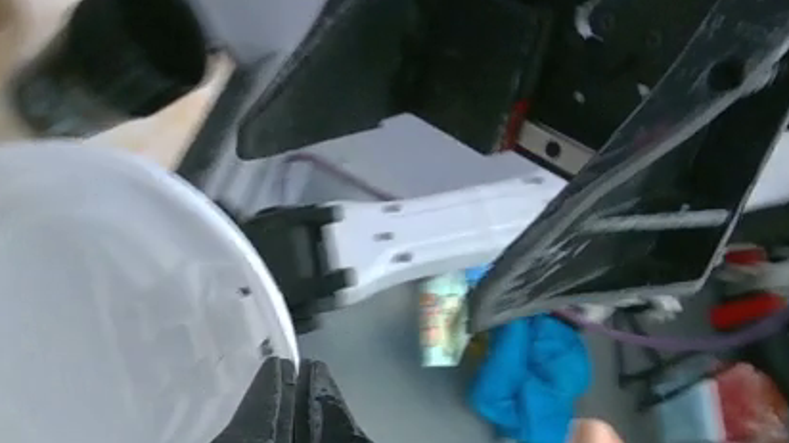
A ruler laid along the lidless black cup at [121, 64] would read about fourteen centimetres.
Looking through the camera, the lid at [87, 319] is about sixteen centimetres away.
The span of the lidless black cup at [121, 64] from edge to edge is eight centimetres.
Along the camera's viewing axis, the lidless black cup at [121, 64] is fifty-one centimetres out.
